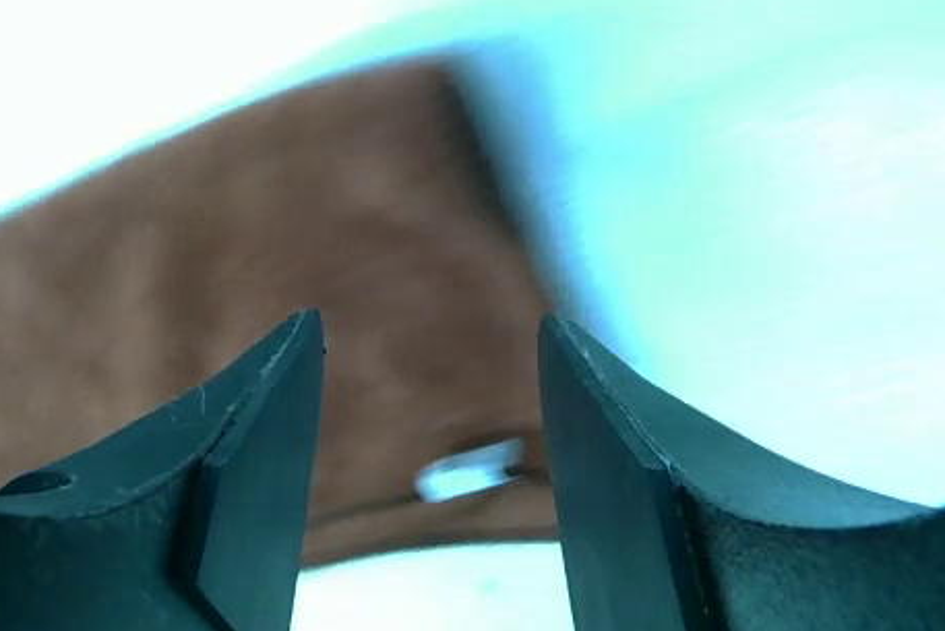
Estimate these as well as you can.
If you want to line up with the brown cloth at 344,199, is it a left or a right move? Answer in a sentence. To bring the tool in line with the brown cloth at 344,199, nudge it left.
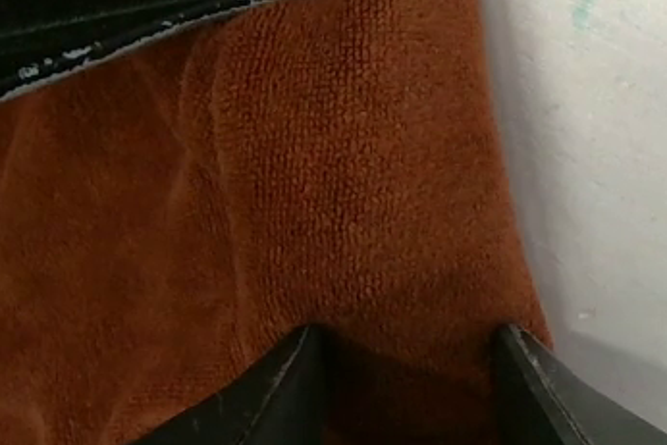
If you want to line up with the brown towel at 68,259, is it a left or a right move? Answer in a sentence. To bring the tool in line with the brown towel at 68,259, nudge it left.
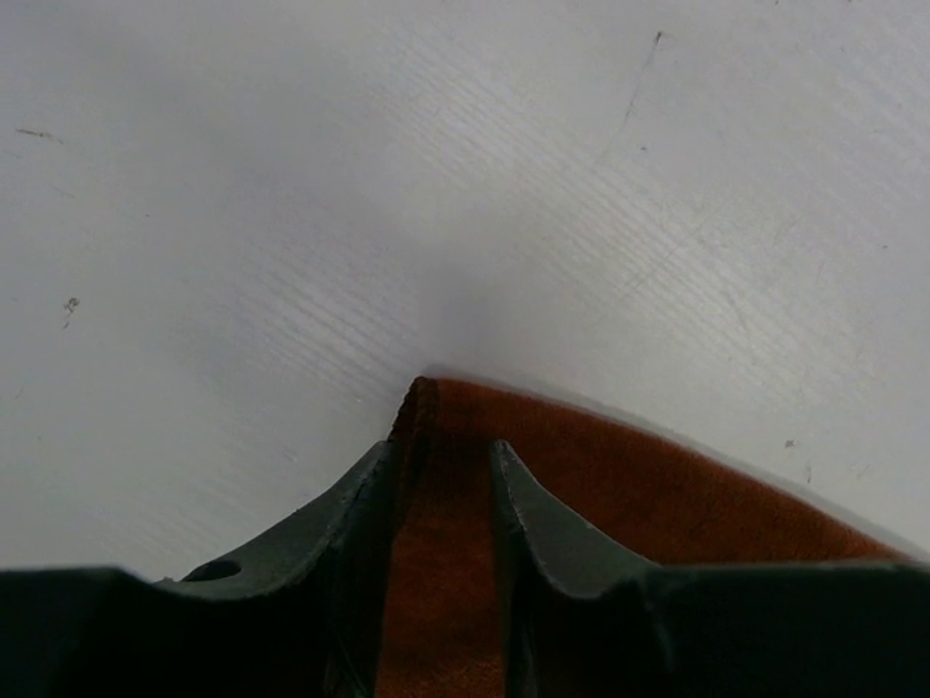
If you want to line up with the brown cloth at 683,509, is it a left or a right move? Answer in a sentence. To bring the tool in line with the brown cloth at 683,509, nudge it right.
